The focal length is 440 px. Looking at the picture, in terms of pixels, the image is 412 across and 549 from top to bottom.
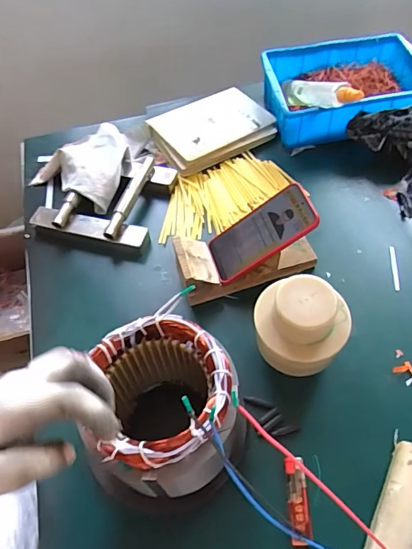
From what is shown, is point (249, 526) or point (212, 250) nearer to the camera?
point (249, 526)

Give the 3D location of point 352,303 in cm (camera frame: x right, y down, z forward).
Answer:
(20.9, 4.1, 62.6)

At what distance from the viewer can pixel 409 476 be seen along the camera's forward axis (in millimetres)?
469

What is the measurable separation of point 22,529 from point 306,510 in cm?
33.1

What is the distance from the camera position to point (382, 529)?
0.443 m

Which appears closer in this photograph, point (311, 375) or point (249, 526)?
point (249, 526)

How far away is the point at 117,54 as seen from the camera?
4.602 feet

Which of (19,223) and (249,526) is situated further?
(19,223)

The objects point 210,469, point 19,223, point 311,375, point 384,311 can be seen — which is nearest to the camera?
point 210,469

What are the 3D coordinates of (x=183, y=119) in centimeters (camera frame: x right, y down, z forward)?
(-4.2, -28.7, 81.0)

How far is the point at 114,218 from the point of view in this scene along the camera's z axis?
677mm

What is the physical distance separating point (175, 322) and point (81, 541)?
28.5cm

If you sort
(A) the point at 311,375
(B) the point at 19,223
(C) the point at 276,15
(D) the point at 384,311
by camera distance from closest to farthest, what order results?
1. (A) the point at 311,375
2. (D) the point at 384,311
3. (B) the point at 19,223
4. (C) the point at 276,15

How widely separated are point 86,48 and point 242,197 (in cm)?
94.4

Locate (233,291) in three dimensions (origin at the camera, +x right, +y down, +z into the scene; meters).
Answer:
(0.041, 0.025, 0.643)

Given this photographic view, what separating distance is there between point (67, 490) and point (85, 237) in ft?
1.184

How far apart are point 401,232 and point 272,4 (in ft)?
3.416

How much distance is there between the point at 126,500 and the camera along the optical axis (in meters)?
0.488

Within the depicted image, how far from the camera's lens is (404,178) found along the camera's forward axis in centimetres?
73.3

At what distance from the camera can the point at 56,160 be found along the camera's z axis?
75.5 cm

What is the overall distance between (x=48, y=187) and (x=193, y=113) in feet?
0.982

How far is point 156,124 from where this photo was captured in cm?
81.0

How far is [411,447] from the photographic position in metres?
0.489
